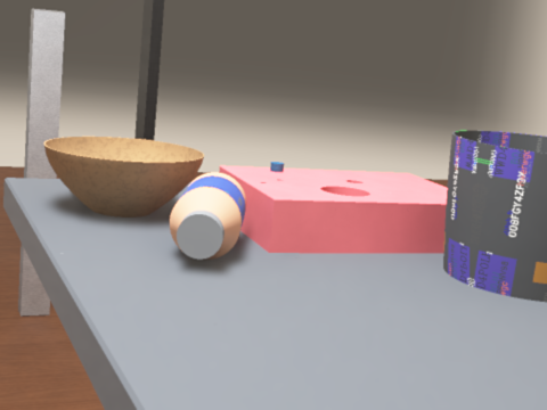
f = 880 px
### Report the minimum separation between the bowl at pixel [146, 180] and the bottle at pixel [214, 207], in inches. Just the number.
0.7

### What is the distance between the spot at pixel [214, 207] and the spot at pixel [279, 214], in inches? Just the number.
2.8

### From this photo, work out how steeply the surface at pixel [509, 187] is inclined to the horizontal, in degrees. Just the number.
87

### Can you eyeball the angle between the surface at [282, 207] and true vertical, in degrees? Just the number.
0

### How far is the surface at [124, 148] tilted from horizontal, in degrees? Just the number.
70

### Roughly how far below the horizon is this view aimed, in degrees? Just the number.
11

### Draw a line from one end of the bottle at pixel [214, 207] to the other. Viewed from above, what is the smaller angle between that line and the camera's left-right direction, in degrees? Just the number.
89

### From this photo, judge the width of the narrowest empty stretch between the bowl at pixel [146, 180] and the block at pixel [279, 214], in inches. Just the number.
0.8

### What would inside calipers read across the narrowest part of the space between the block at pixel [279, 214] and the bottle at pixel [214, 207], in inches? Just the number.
0.2

